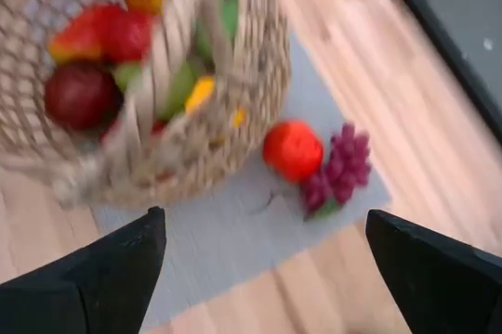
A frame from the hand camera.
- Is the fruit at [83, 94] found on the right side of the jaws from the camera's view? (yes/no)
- No
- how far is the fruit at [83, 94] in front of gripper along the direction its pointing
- 0.241 meters
